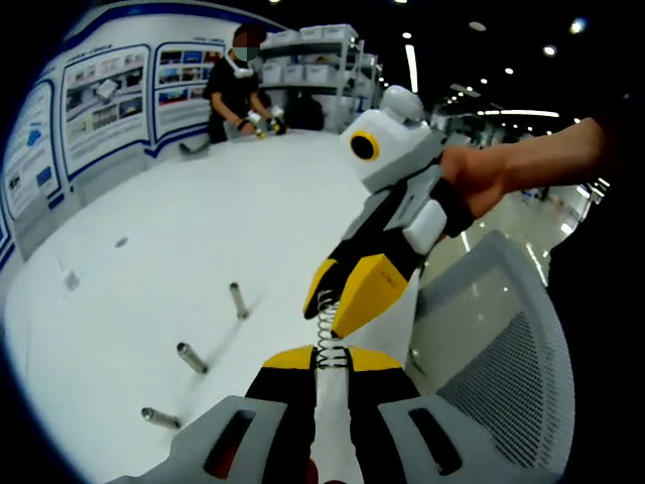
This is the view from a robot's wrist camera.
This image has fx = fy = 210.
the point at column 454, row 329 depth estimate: 23.9 centimeters
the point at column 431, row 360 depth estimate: 23.8 centimeters
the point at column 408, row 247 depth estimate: 12.4 centimeters
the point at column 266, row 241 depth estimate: 38.6 centimeters
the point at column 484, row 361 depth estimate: 17.0 centimeters
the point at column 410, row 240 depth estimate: 12.2 centimeters
